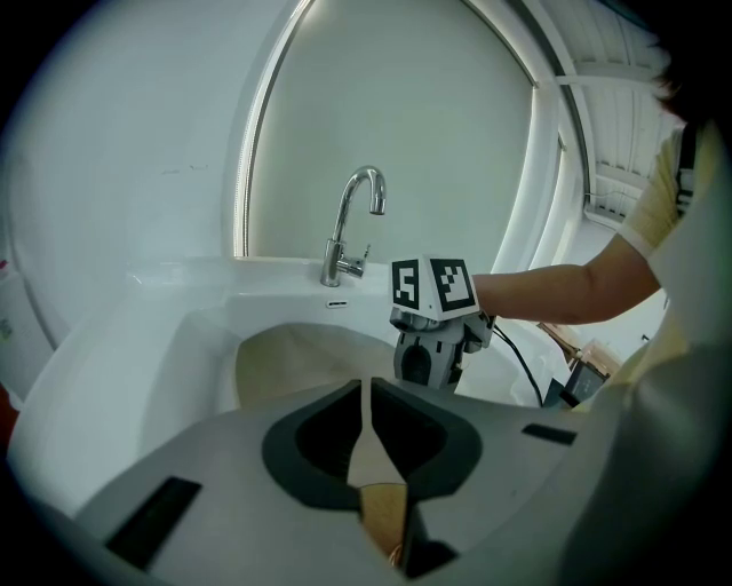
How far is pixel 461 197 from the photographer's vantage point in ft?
2.385

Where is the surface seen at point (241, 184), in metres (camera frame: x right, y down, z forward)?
(-0.352, -0.309, 0.383)

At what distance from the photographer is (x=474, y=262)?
3.295 ft

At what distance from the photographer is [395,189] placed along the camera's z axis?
0.581m

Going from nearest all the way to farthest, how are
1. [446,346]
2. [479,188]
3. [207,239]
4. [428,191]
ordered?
[446,346] → [207,239] → [428,191] → [479,188]

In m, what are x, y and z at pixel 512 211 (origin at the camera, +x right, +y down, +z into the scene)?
(1.098, -0.610, 0.984)

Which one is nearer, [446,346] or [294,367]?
[446,346]

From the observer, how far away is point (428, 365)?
188 mm

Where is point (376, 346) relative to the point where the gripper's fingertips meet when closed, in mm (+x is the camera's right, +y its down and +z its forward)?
(20, 77, 301)

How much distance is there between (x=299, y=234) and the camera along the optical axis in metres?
0.514

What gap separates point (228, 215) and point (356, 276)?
13.16 inches

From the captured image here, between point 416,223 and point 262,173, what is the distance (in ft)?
1.950

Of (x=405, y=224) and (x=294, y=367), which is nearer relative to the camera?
(x=294, y=367)

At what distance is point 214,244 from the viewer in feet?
0.988

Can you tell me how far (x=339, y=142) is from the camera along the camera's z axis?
0.432 meters

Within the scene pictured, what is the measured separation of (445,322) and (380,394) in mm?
110

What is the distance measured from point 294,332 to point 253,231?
343mm

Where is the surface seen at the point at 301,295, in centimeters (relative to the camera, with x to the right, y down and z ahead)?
(-13.2, 0.6, 34.2)

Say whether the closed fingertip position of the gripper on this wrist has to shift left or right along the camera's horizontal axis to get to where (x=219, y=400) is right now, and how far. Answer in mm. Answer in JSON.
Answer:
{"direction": "left", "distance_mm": 244}

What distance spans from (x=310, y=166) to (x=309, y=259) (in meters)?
0.296

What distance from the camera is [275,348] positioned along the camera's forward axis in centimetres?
29.3

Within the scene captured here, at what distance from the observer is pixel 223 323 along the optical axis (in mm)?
271

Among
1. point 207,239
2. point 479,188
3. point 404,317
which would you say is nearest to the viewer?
point 404,317

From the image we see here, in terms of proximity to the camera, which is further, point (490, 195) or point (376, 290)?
point (490, 195)

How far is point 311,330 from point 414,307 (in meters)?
0.266

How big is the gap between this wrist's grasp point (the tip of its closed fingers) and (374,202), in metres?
0.221

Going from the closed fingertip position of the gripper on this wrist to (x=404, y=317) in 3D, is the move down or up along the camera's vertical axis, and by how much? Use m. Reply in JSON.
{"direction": "up", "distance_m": 0.024}
